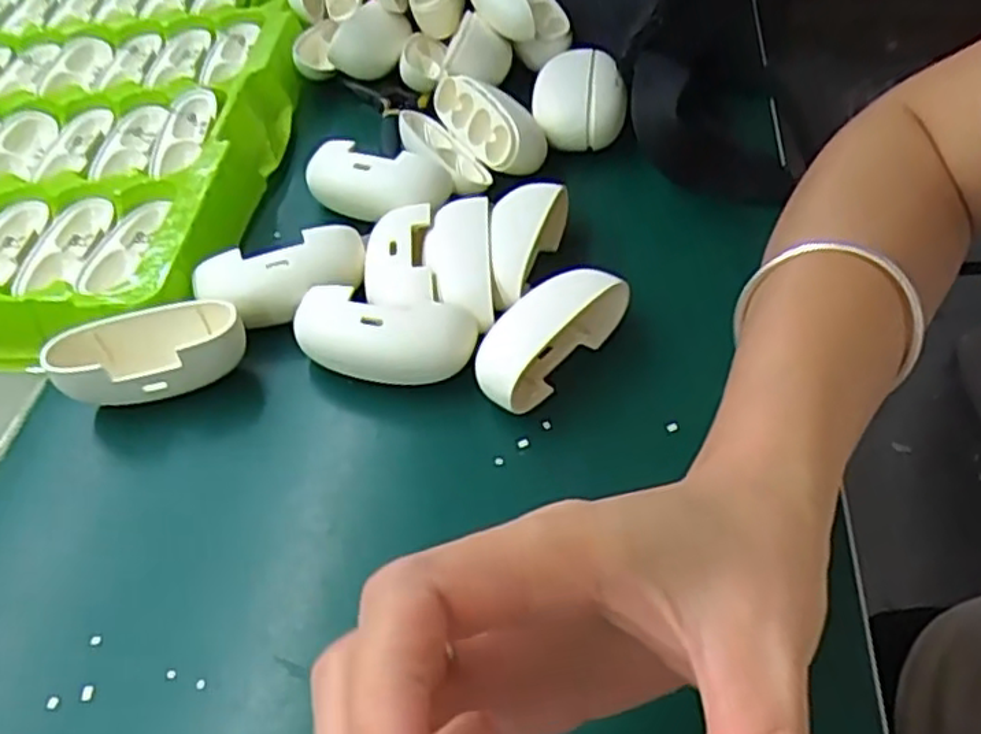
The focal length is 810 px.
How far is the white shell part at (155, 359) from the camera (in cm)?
30.6
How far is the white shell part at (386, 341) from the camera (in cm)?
30.6
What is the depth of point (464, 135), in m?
0.368
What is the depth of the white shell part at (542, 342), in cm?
30.7
